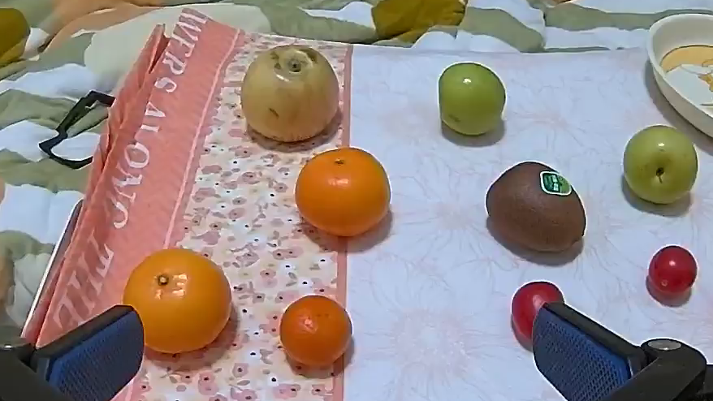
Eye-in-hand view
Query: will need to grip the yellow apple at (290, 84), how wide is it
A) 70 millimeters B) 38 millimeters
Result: A
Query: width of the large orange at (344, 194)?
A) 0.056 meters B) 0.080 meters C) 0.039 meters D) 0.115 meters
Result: A
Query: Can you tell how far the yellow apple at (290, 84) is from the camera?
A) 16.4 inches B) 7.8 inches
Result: A
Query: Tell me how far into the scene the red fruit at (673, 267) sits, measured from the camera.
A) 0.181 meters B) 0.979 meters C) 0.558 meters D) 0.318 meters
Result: D
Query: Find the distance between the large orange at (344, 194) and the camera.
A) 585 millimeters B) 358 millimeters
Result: B
